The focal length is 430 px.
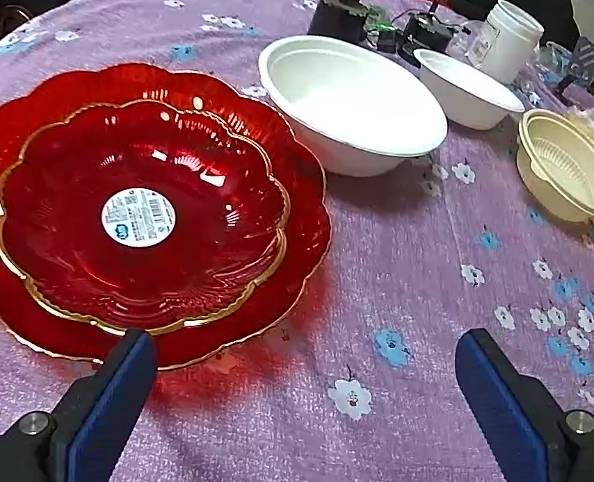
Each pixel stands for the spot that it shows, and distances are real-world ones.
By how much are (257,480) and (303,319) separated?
3.67 inches

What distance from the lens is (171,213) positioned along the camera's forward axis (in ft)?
0.800

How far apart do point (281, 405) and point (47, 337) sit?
0.372 ft

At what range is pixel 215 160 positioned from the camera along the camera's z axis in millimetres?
260

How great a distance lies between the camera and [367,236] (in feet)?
0.948

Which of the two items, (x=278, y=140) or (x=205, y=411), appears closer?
(x=205, y=411)

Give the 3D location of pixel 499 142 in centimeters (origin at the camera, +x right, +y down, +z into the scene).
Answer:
(22.1, -10.6, 42.1)

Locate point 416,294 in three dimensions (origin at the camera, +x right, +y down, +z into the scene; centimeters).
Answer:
(7.7, 3.6, 27.0)

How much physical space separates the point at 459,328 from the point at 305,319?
0.106 meters

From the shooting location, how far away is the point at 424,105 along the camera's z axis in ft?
1.076

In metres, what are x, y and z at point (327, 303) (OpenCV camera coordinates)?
(0.017, 0.036, 0.247)

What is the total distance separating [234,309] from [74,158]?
14.0 centimetres

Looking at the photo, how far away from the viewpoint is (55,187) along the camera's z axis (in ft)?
0.716

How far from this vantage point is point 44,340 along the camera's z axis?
0.465ft

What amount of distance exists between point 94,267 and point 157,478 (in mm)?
112

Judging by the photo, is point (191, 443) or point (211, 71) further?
point (211, 71)

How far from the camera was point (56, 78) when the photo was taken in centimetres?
22.5

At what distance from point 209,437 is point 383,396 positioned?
3.78 inches

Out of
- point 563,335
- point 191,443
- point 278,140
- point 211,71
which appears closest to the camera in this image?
point 191,443

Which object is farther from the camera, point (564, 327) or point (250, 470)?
point (564, 327)

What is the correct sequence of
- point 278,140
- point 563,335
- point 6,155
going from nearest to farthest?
point 6,155 → point 278,140 → point 563,335

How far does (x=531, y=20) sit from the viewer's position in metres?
0.504

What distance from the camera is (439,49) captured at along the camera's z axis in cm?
46.9
